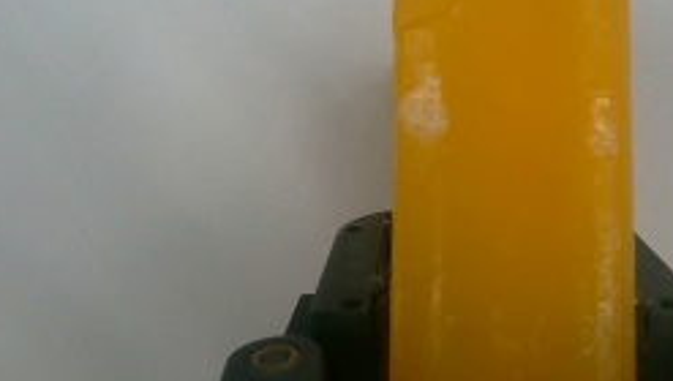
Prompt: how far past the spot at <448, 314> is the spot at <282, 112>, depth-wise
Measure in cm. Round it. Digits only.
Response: 7

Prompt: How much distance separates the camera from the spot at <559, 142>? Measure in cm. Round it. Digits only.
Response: 7

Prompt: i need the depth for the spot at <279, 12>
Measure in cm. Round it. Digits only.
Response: 14

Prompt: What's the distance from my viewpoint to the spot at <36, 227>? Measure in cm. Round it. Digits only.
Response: 14

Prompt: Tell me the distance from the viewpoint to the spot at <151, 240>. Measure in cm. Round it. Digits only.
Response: 14

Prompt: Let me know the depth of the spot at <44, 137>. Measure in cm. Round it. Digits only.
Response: 15

